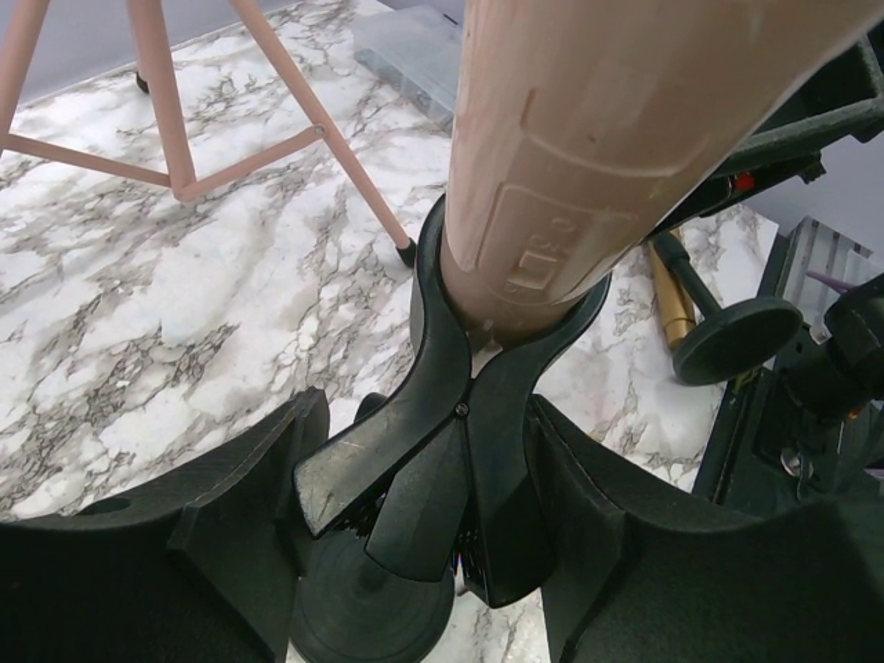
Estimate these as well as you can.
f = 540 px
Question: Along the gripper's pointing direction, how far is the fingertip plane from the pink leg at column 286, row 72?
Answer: 288mm.

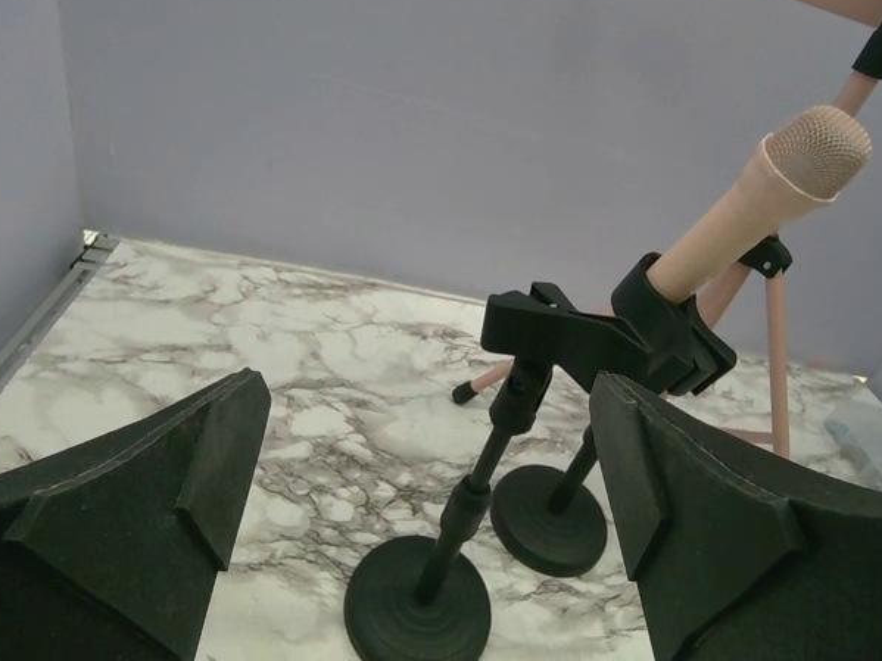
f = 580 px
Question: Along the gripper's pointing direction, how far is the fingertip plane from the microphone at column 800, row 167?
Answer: 164mm.

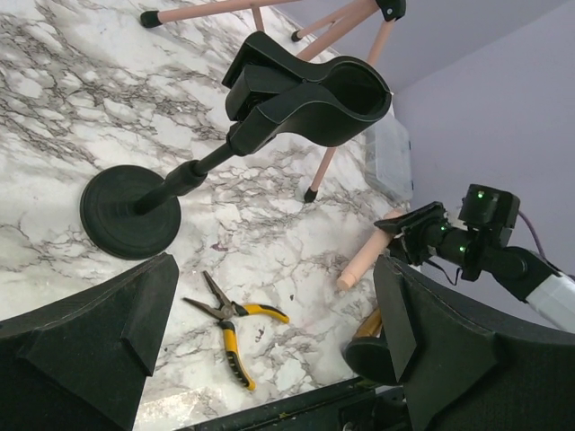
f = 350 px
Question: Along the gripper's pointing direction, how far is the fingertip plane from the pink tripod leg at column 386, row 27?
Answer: 381mm.

